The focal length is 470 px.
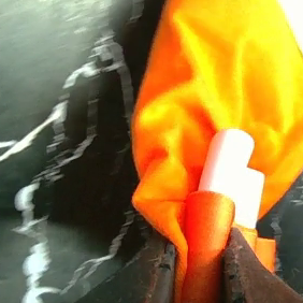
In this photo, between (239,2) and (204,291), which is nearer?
(204,291)

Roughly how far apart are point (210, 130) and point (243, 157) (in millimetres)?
15

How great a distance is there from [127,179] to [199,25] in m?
0.070

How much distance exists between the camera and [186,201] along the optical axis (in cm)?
13.5

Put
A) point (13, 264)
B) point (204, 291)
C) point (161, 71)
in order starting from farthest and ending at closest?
point (13, 264) → point (161, 71) → point (204, 291)

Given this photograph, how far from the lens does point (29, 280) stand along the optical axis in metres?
0.180

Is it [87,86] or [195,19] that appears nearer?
[195,19]

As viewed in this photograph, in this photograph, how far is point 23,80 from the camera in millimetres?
165

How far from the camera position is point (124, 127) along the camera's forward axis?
0.187 m

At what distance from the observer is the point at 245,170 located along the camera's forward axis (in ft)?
0.471

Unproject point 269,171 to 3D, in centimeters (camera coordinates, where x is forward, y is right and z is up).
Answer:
(16.4, 4.3, -0.7)

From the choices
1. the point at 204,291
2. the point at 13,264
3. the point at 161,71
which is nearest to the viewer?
the point at 204,291

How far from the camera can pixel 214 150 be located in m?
0.143

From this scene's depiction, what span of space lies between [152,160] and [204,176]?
0.056 ft

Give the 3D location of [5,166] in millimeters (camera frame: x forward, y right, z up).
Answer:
(168, -50, -5)

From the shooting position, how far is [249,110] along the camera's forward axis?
16.2cm

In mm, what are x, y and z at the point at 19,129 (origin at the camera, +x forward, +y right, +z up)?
(168, -45, 7)

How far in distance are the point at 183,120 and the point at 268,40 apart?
0.044 m

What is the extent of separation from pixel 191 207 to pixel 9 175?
7.2 centimetres

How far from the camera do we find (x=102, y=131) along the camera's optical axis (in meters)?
0.183

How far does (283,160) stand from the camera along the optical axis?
165 millimetres

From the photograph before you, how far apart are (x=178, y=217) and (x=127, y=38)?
3.13 inches

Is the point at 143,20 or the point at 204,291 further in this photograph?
the point at 143,20
